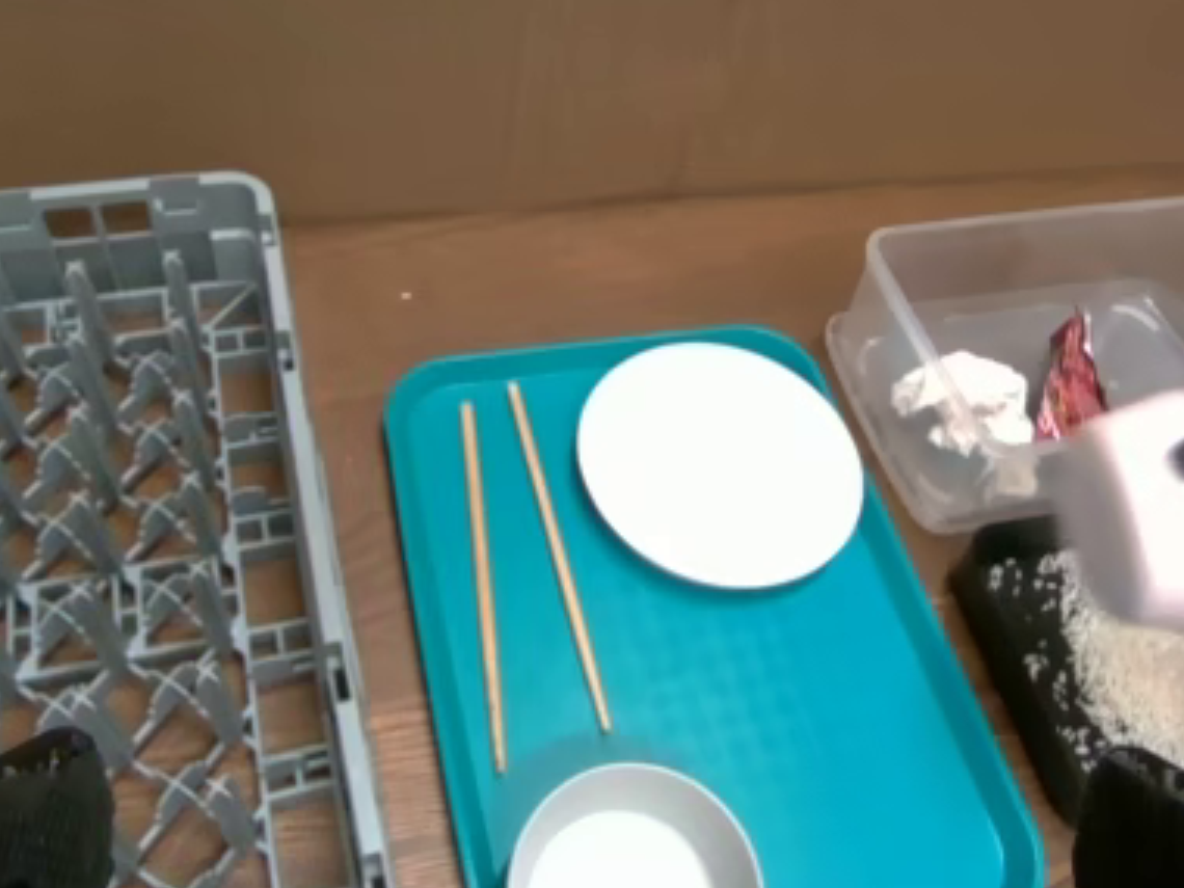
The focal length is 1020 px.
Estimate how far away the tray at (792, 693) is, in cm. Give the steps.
True span ≈ 30.3 cm
Edges: (434, 709), (937, 617)
Span in the image = √((937 − 434)² + (709 − 617)²) = 511 px
Depth = focal length × true span ÷ span in the image = 1020 × 30.3 ÷ 511 = 60.5 cm
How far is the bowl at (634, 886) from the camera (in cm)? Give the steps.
True span ≈ 11.9 cm
Edges: (509, 873), (758, 873)
Span in the image = 758 − 509 = 249 px
Depth = focal length × true span ÷ span in the image = 1020 × 11.9 ÷ 249 = 48.7 cm
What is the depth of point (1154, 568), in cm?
43.7
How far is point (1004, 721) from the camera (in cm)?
59.2
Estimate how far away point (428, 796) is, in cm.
52.4
